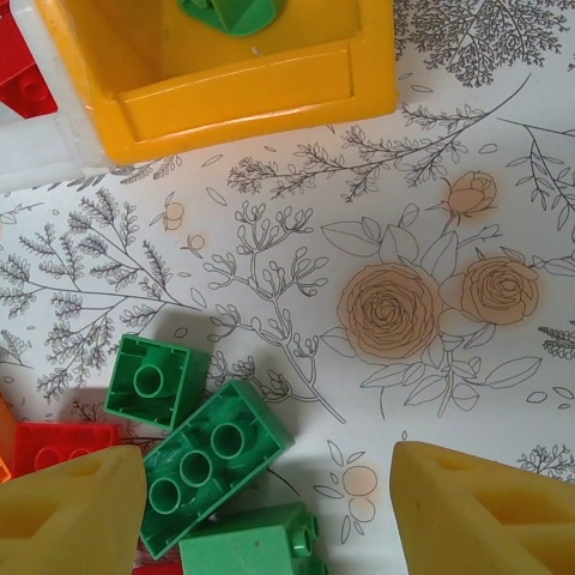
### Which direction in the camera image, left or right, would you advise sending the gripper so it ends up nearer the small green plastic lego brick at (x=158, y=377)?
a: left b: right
a

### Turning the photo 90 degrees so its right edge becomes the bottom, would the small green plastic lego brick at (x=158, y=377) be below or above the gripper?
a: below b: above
b

